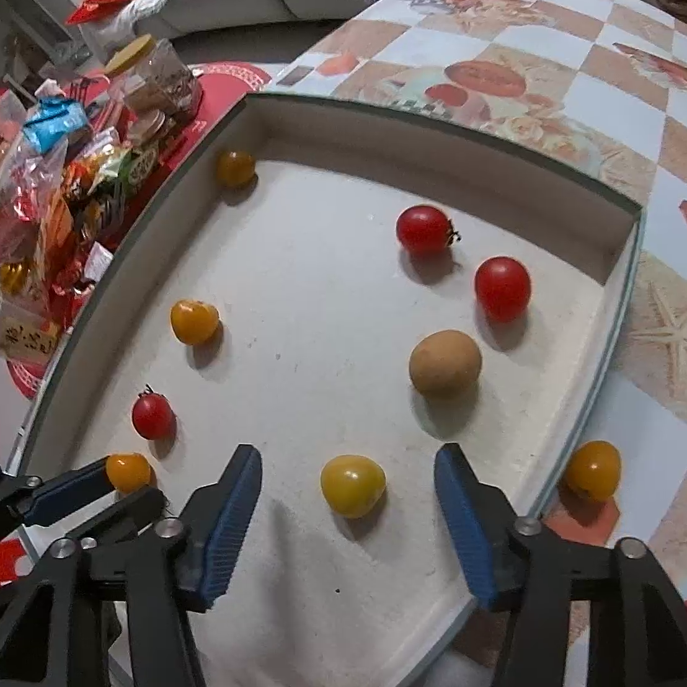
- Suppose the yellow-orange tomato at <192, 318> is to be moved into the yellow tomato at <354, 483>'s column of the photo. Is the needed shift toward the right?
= yes
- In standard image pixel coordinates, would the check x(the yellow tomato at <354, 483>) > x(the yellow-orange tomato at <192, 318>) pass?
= yes
